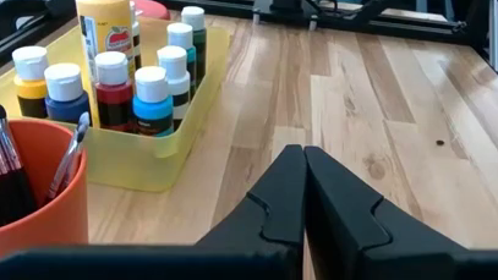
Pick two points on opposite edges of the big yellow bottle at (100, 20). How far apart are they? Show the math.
True size: about 4.5 cm
Endpoints: (80, 23), (129, 18)
Apparent size = sqrt((129 - 80)^2 + (23 - 18)^2) = 49 px
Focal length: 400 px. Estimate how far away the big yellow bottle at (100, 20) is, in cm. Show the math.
Depth = focal length * true size / apparent size = 400 * 4.5 / 49 = 36.7 cm
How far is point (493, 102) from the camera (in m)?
0.57
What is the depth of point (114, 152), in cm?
33.0
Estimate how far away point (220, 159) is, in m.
0.40
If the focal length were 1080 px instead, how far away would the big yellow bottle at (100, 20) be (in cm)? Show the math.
Depth = focal length * true size / apparent size = 1080 * 4.5 / 49 = 99.2 cm
